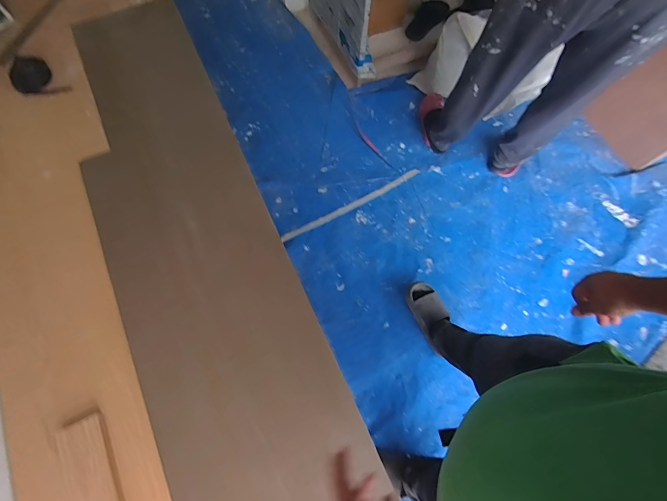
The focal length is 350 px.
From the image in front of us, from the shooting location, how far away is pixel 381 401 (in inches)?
48.34

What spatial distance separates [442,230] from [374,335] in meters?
0.505

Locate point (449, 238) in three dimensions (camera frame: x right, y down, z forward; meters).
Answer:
(0.460, -0.046, 1.413)

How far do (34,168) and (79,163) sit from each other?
0.293 feet

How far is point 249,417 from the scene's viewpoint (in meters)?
0.661

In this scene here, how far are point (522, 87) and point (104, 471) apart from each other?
1698mm

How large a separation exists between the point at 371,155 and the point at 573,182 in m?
0.842

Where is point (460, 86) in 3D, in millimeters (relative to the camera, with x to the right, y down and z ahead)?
(420, -542, 1175)

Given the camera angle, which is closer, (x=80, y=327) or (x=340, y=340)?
(x=80, y=327)

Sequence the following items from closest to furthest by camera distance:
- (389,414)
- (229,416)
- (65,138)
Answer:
(229,416)
(65,138)
(389,414)

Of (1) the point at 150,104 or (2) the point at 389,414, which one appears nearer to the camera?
(1) the point at 150,104

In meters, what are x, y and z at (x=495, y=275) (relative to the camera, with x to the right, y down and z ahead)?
(0.620, 0.096, 1.356)

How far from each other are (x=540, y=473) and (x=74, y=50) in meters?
1.301

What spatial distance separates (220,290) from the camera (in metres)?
0.735

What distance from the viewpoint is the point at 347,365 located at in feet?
4.125

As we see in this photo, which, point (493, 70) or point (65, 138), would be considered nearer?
point (65, 138)

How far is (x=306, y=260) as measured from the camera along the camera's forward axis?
1395 mm

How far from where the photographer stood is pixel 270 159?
1539 mm

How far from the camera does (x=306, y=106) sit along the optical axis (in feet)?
5.412

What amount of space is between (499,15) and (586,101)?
387mm

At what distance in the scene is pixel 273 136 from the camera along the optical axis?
5.181 feet

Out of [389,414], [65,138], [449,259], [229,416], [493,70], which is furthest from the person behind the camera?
[449,259]

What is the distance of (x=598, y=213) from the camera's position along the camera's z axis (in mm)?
1416
